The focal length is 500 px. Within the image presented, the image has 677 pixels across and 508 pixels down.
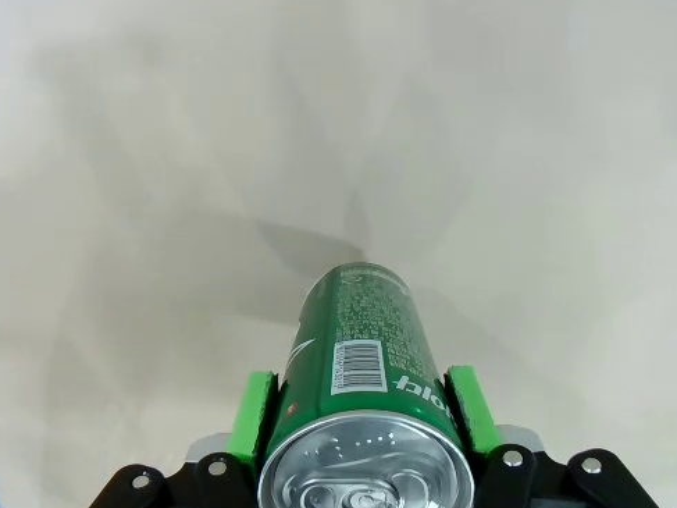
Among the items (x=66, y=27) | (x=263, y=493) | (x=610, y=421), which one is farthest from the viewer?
(x=610, y=421)

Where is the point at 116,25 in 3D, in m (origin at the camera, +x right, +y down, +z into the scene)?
(-0.116, -0.117, 0.225)

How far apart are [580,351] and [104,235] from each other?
0.913 ft

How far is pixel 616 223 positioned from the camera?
0.251 metres

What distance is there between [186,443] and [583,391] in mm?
247

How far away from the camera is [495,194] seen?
0.247 meters

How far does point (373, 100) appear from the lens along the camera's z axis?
0.236m

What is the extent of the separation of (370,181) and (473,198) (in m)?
0.053

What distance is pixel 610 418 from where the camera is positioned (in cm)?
28.5

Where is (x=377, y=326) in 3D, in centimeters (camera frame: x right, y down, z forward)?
(1.1, 2.1, 14.8)

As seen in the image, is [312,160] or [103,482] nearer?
[312,160]

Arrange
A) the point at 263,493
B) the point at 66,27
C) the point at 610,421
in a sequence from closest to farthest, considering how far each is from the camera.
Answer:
the point at 263,493, the point at 66,27, the point at 610,421

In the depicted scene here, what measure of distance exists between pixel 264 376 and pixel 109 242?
158mm

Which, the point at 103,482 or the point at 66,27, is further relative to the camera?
the point at 103,482

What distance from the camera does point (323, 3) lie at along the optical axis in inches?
8.79

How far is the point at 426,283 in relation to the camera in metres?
0.260

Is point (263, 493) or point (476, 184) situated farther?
point (476, 184)

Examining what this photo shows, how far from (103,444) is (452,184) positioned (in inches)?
10.52

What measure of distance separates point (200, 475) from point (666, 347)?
0.296 metres

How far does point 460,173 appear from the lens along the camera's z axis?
24.5 centimetres

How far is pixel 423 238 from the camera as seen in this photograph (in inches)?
9.98

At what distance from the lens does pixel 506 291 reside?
10.28 inches

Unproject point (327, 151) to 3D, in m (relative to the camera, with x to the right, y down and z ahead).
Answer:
(-0.006, -0.050, 0.242)
